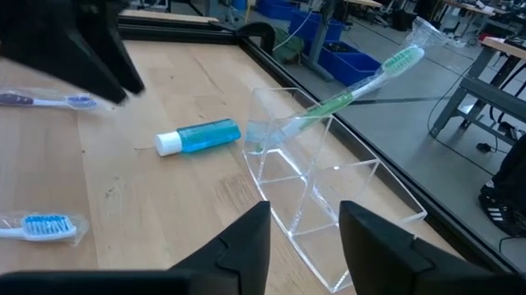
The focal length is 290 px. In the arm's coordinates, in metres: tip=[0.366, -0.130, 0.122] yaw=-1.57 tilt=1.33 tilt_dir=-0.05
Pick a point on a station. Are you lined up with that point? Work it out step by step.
Station: at (320, 206)
Spot straight below the gripper: below the picture
Gap right in the picture: about 0.059 m
Gap up in the picture: about 0.138 m
Picture right, in the arm's axes = (cos(yaw), sin(yaw)) = (cos(-1.57), sin(-1.57)) = (0.001, -1.000)
Picture up, in the arm's axes = (-sin(yaw), cos(yaw)) = (1.000, 0.001)
Move = gap right * picture right + gap up * picture up = 0.059 * (0.001, -1.000) + 0.138 * (1.000, 0.001) = (0.138, -0.059) m
New position = tip + move = (0.366, -0.130) + (0.138, -0.059) = (0.504, -0.189) m
Length of the move = sqrt(0.138^2 + (-0.059)^2) = 0.150 m
Lined up (within 0.02 m)? 0.150 >= 0.02, so no
